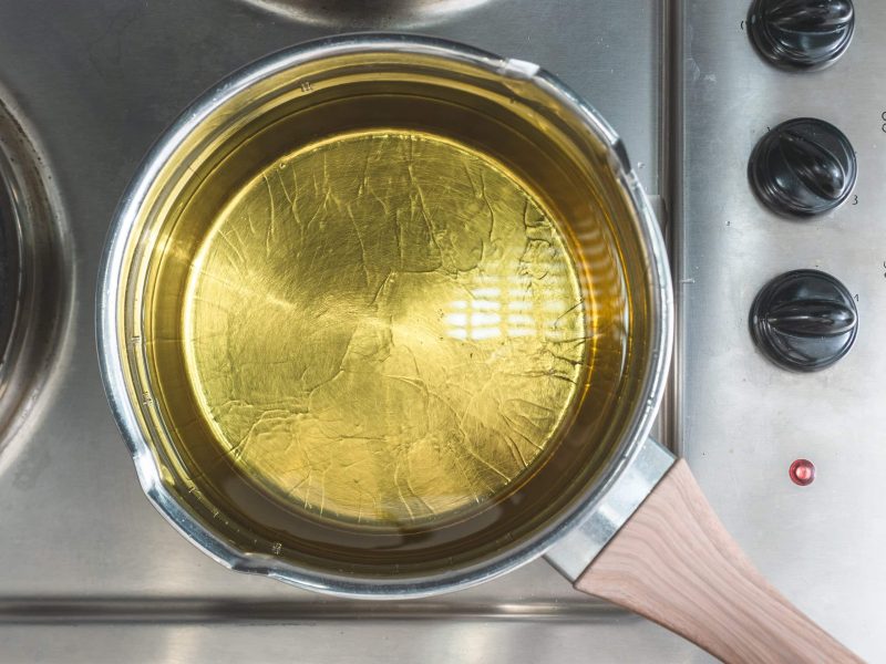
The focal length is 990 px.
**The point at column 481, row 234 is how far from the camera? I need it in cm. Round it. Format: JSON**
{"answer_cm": 38}

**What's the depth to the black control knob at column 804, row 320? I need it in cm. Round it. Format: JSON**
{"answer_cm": 35}

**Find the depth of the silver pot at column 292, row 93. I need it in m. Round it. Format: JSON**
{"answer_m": 0.35}

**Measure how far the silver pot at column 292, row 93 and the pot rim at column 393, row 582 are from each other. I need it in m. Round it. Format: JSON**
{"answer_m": 0.17}

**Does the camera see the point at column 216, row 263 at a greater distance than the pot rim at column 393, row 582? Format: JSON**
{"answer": true}

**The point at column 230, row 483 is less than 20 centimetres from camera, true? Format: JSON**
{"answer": false}

